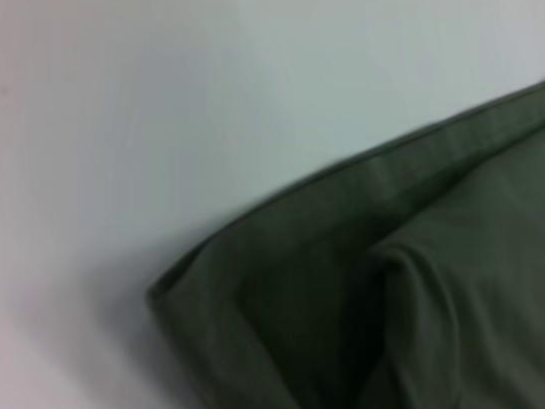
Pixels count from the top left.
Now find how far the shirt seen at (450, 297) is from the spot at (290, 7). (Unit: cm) About 14.5 cm apart.
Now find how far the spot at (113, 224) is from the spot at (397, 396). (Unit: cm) About 10.3 cm apart.
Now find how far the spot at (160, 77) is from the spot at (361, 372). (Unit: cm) About 12.5 cm apart.
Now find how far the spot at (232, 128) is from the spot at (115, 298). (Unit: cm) About 8.1 cm apart.
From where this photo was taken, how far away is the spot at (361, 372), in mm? It's 213 mm away.
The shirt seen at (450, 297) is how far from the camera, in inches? Somewhere near 8.4 in.
